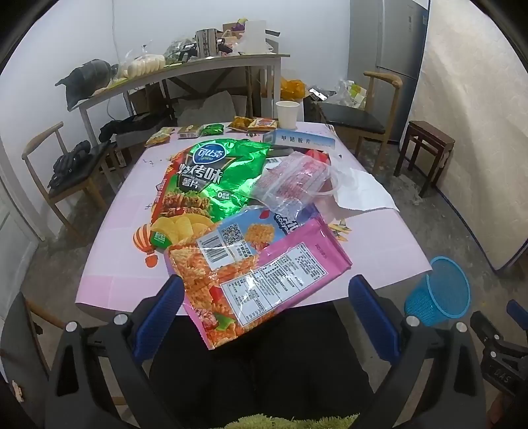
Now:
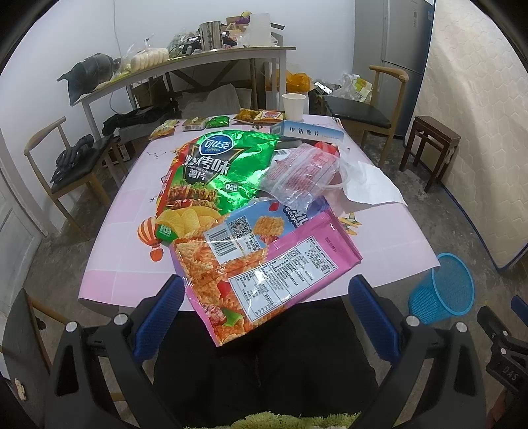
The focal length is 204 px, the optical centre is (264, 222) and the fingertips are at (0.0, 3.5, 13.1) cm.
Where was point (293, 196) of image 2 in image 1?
[283, 203]
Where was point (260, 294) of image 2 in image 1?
[251, 299]
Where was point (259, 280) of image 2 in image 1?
[250, 286]
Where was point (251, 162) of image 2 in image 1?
[243, 170]
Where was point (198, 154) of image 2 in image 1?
[192, 163]
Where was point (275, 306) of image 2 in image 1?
[265, 310]
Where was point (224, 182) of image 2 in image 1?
[216, 190]
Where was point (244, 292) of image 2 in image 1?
[235, 298]
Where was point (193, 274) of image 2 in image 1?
[186, 280]
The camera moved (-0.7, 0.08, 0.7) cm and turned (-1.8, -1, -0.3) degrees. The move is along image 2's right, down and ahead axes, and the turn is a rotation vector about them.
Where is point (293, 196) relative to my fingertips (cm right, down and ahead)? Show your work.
In image 1: (283, 203)
Lens distortion: small
With the camera's turn undone = (283, 203) rotated by (1.8, 1, 0.3) degrees = (287, 197)
Parallax in x = 287 - 293 = -6 px, too small to triangulate
Estimated depth ≈ 25.5 cm
Right of the camera = (x - centre x) * depth / focal length = (293 - 264) * 25.5 / 204 = 3.6 cm
Down from the camera = (y - centre y) * depth / focal length = (196 - 222) * 25.5 / 204 = -3.2 cm
From the fingertips = (right, down, depth) - fingertips = (3.6, -3.2, 25.5) - (0.0, 3.5, 13.1) = (3.6, -6.7, 12.4) cm
If I closed now, would that point be between the fingertips? no
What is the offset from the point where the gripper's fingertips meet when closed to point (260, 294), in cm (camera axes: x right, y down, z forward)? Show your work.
In image 1: (251, 299)
Lens distortion: small
With the camera's turn undone = (251, 299) rotated by (1.8, 1, 0.3) degrees = (254, 292)
Parallax in x = 254 - 260 = -6 px, too small to triangulate
Estimated depth ≈ 21.3 cm
Right of the camera ≈ -0.4 cm
Down from the camera ≈ 7.9 cm
From the fingertips = (right, down, depth) - fingertips = (-0.4, 7.9, 21.3) - (0.0, 3.5, 13.1) = (-0.4, 4.4, 8.2) cm
If I closed now, would that point be between the fingertips? no
